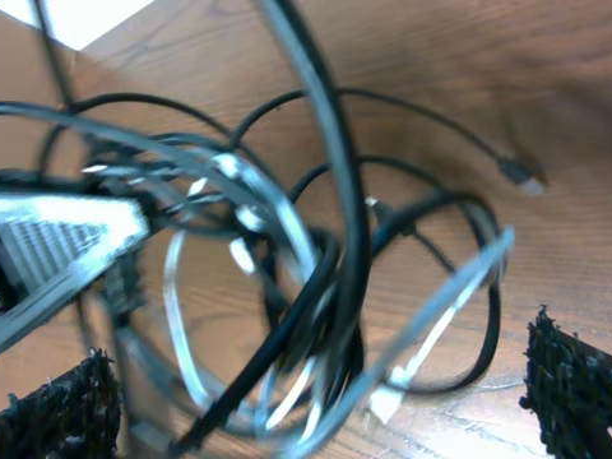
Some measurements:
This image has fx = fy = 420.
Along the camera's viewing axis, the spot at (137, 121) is 671 mm out.
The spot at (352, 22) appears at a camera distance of 425 mm.
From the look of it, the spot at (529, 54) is 305 mm from the camera.
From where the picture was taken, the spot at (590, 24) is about 284 mm away.
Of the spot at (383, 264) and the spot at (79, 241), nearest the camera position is the spot at (79, 241).
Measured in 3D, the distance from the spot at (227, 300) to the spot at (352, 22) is 320 mm.
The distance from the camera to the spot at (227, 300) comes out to 447 mm.
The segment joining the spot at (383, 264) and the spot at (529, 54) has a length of 194 mm.
